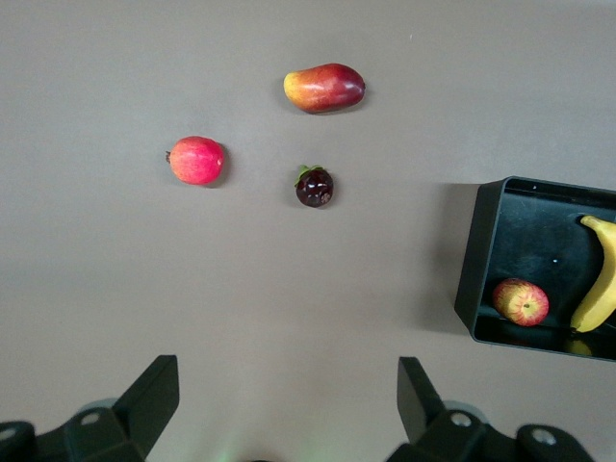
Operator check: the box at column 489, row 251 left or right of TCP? right
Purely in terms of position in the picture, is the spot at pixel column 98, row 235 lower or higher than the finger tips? higher
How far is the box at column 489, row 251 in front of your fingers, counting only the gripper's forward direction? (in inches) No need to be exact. ~14in
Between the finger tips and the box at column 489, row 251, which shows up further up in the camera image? the box at column 489, row 251
